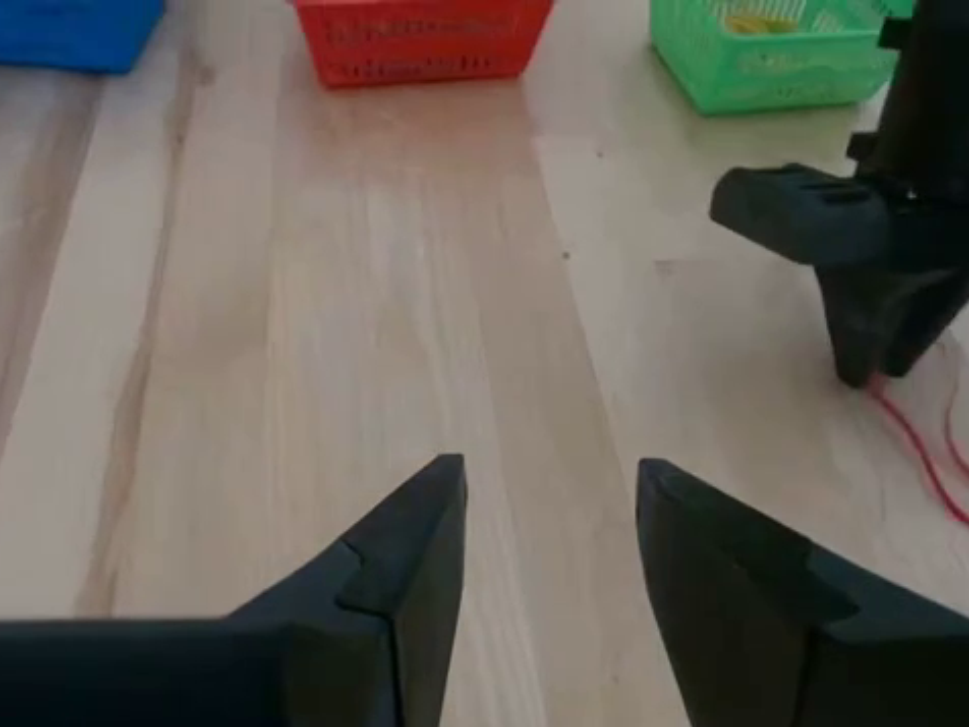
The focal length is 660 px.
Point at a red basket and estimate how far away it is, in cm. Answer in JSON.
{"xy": [381, 41], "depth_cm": 36.2}
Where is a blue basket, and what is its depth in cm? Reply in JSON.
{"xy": [66, 33], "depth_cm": 34.8}
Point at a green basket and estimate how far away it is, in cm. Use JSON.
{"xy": [821, 64], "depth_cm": 38.2}
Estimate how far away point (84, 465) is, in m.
0.24
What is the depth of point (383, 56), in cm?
37.1
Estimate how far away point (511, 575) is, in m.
0.24
